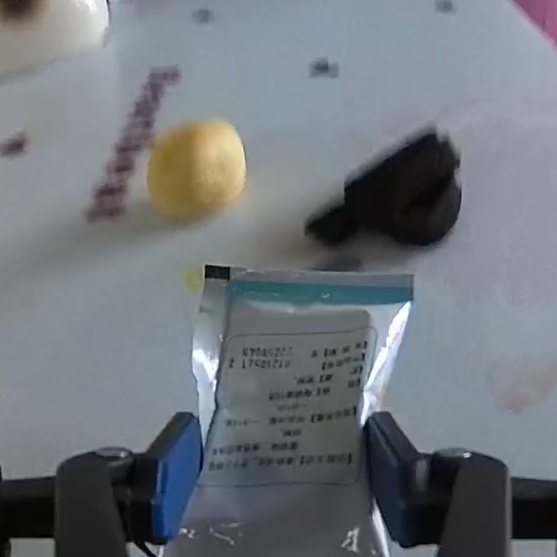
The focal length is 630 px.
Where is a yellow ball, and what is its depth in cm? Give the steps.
Location: (197, 169)
Edges: (145, 178), (246, 164)
Span in the image = sqrt((246 - 145)^2 + (178 - 164)^2) = 102 px
Physical span ≈ 5.5 cm
Depth = focal length * physical span / span in the image = 630 * 5.5 / 102 = 34.0 cm
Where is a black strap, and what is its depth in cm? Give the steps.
Location: (401, 198)
Edges: (335, 246), (459, 168)
Span in the image = sqrt((459 - 335)^2 + (246 - 168)^2) = 146 px
Physical span ≈ 7.7 cm
Depth = focal length * physical span / span in the image = 630 * 7.7 / 146 = 33.2 cm
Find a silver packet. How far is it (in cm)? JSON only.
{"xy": [296, 404], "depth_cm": 14.5}
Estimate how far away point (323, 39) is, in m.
0.546
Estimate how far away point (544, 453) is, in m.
0.213
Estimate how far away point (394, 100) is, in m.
0.439
